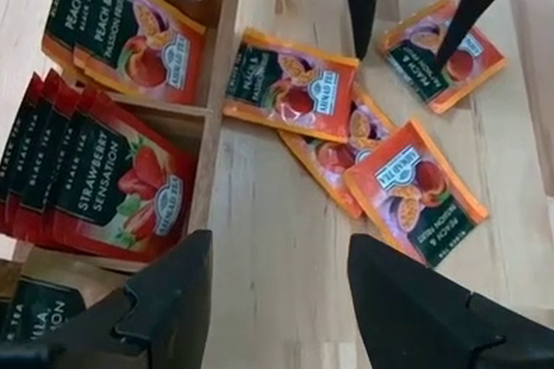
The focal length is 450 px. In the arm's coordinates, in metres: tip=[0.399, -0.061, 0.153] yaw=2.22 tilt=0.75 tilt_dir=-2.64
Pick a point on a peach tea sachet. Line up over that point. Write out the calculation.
Peach tea sachet: pixel (409, 192)
Going straight down, the gripper lands at: (233, 315)
Offset right in the image ≈ 0.102 m
Offset up in the image ≈ 0.070 m
Image right, in the arm's axes = (cos(yaw), sin(yaw)) = (cos(2.22), sin(2.22)) = (-0.605, 0.797)
Image up, in the arm's axes = (-sin(yaw), cos(yaw)) = (-0.797, -0.605)
Move = offset right × image right + offset up × image up = 0.102 × (-0.605, 0.797) + 0.070 × (-0.797, -0.605) = (-0.117, 0.039) m
Goal = tip + move = (0.399, -0.061) + (-0.117, 0.039) = (0.282, -0.022) m
Distance to move = √((-0.117)² + 0.039²) = 0.123 m
Already lined up (within 0.02 m)? 0.123 ≥ 0.02, so no
